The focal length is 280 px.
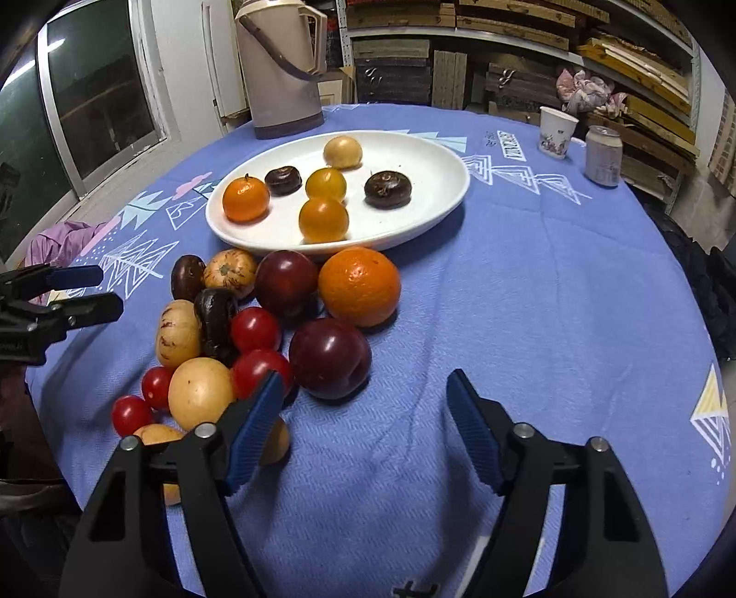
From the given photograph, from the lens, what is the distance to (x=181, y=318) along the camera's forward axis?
5.48 inches

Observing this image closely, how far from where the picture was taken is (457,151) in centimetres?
35.8

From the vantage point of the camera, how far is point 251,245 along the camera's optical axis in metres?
0.18

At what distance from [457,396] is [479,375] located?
0.156ft

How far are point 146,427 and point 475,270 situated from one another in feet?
0.76

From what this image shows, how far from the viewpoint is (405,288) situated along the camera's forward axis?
0.19 meters

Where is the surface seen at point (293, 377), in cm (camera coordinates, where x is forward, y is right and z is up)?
(13.6, -3.5, -3.8)

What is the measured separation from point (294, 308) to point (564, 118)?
49.9 cm

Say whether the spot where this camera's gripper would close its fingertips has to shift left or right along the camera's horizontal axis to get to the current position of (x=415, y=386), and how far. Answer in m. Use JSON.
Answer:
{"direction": "right", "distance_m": 0.026}

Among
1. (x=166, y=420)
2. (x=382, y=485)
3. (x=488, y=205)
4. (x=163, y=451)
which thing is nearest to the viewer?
(x=163, y=451)

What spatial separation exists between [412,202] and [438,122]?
37.0 centimetres

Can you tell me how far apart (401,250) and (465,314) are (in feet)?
0.24

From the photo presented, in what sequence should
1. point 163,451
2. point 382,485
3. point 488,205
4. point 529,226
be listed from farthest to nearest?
point 488,205, point 529,226, point 382,485, point 163,451

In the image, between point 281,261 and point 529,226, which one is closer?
point 281,261

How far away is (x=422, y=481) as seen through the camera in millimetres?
110

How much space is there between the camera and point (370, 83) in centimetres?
114.2

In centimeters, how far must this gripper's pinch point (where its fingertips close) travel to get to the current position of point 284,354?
5.9

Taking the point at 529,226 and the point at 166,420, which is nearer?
the point at 166,420

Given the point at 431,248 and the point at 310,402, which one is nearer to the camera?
the point at 310,402

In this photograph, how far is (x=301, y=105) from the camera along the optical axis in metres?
0.46

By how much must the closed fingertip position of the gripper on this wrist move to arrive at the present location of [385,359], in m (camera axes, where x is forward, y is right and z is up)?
(0.027, 0.011, 0.005)

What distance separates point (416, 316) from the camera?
17.3 cm

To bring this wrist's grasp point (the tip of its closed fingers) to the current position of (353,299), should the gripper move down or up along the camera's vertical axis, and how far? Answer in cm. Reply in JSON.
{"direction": "up", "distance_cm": 3.8}

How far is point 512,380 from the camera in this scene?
0.14 m

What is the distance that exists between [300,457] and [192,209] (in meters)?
0.34

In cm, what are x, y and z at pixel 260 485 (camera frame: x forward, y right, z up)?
(11.2, -5.1, -9.1)

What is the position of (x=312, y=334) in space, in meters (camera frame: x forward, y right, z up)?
(0.128, -0.024, -0.014)
